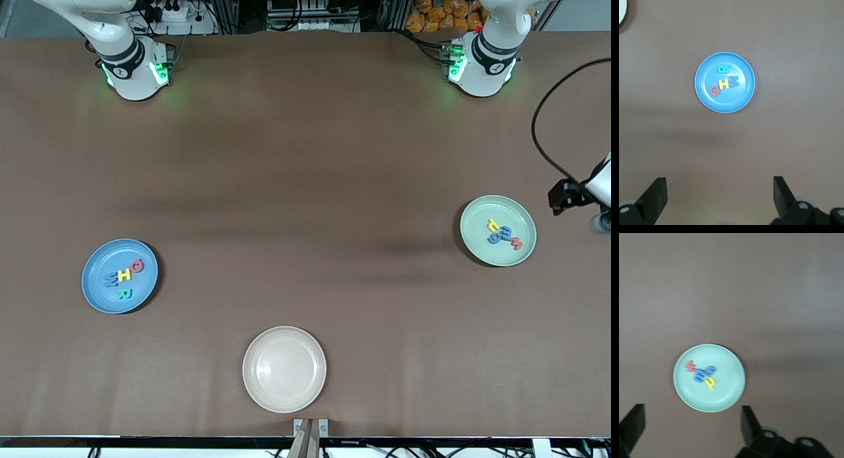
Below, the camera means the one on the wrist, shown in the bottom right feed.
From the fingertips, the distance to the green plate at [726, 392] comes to 15 inches.
